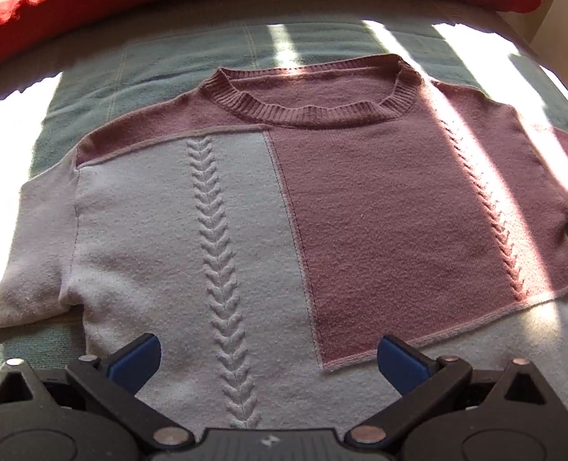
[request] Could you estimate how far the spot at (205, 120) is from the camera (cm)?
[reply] Close to 28.5 cm.
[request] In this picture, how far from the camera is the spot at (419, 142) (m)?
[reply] Close to 0.280 m.
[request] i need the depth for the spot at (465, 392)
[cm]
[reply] It's about 8.0 cm away.
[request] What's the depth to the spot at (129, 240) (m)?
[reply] It's 0.223 m away.
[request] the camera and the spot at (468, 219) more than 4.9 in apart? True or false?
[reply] true
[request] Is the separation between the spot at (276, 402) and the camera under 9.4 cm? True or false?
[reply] false
